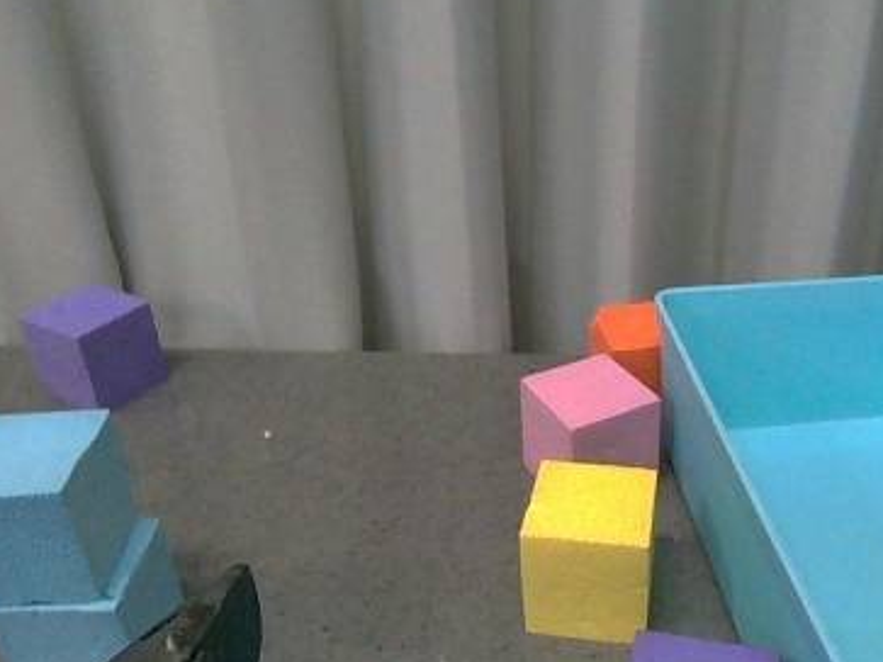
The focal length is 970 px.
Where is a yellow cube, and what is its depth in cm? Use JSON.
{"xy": [587, 534], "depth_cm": 43.8}
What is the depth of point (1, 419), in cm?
42.2
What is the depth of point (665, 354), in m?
0.562
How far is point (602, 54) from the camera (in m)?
0.632
